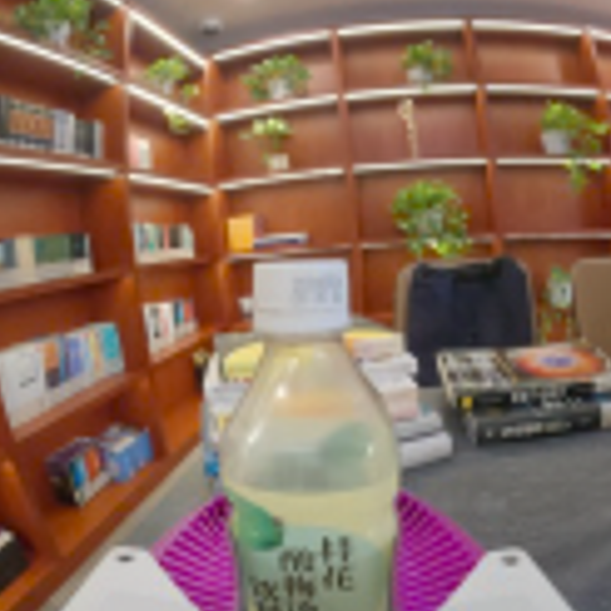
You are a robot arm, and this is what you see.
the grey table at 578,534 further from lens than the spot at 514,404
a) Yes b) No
b)
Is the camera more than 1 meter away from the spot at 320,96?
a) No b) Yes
b)
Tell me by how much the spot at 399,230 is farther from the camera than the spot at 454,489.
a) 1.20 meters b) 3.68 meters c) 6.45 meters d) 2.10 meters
d)
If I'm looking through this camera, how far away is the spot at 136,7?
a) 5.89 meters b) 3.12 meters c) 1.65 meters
c)
